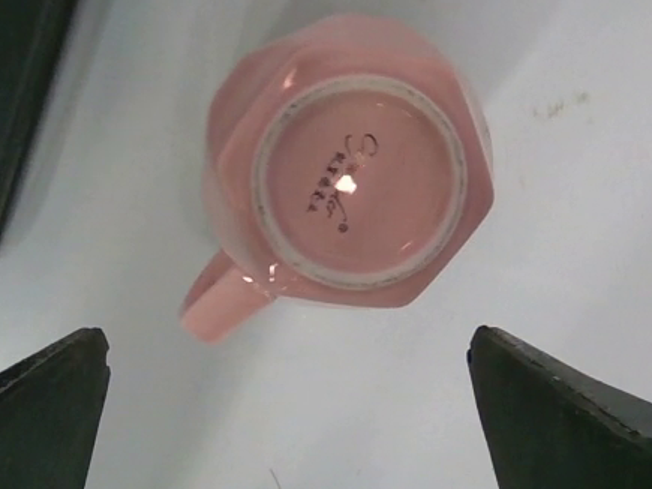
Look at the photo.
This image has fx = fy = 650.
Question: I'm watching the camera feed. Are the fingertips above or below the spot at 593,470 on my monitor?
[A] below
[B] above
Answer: [B] above

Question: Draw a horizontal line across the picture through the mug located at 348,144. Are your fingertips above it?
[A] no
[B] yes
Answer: [A] no

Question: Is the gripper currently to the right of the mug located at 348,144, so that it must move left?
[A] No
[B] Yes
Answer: [A] No

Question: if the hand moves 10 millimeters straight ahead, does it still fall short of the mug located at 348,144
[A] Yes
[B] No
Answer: [A] Yes

